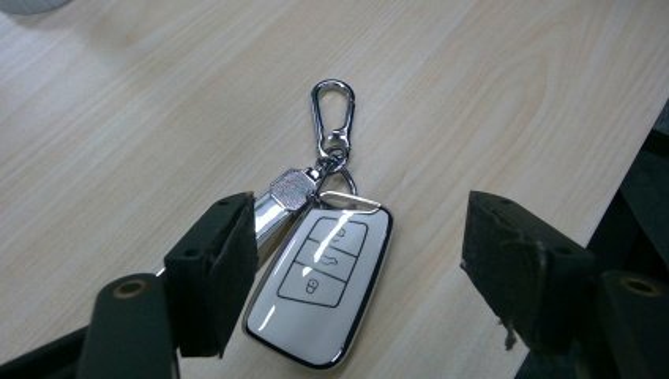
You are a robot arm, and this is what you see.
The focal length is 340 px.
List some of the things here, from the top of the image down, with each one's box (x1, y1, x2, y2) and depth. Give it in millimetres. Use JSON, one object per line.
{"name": "silver carabiner clip", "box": [311, 79, 355, 172], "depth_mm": 163}
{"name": "white car key fob", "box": [245, 193, 393, 370], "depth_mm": 127}

